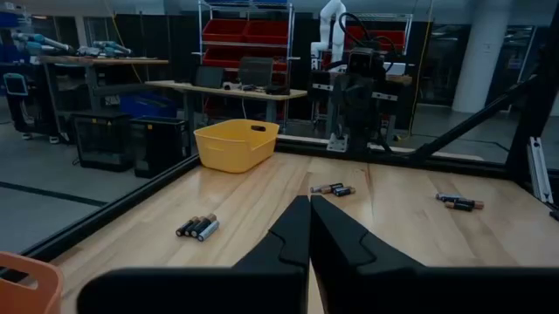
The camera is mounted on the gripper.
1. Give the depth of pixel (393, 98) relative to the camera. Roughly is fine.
~54cm
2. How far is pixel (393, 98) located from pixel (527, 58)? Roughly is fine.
~541cm
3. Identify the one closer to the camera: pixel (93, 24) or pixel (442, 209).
pixel (442, 209)
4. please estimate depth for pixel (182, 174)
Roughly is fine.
~60cm
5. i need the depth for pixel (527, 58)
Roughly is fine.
~432cm
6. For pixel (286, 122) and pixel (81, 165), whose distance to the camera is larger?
pixel (286, 122)
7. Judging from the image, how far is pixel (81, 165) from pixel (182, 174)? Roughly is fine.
~271cm
